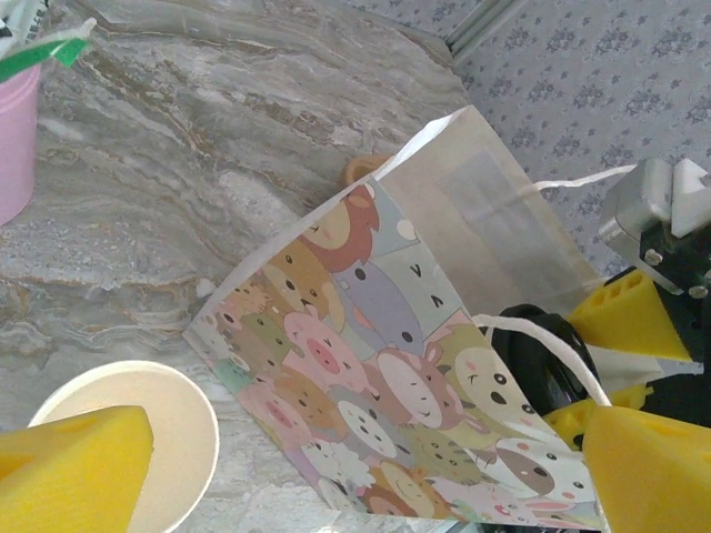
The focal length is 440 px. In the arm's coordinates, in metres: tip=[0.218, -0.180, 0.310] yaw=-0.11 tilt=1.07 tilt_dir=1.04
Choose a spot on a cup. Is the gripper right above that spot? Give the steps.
Cup: pixel (167, 428)
Going straight down, the gripper lands at: (121, 473)
Offset right in the picture ~ 0.006 m
Offset up in the picture ~ 0.022 m
Picture right, in the arm's axes = (cos(yaw), sin(yaw)) = (cos(-0.11), sin(-0.11)) = (0.994, -0.110)
Picture up, in the arm's axes = (-sin(yaw), cos(yaw)) = (0.110, 0.994)
Move = offset right * picture right + offset up * picture up = 0.006 * (0.994, -0.110) + 0.022 * (0.110, 0.994) = (0.008, 0.021) m
New position = tip + move = (0.218, -0.180) + (0.008, 0.021) = (0.226, -0.159) m
Length of the move = sqrt(0.008**2 + 0.021**2) = 0.022 m
Lined up (within 0.02 m)? 0.022 >= 0.02, so no
